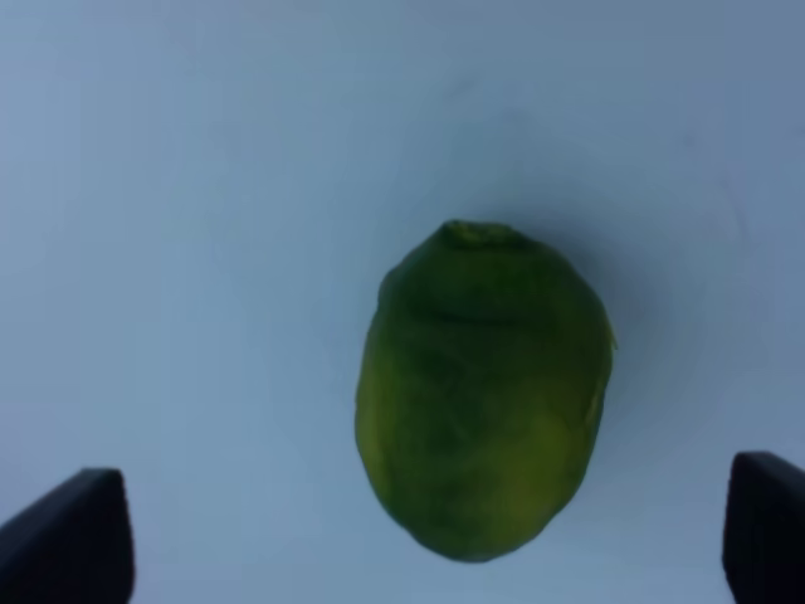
Verify: width of the green mango-like fruit seen at <484, 371> > 4 centimeters? Yes.
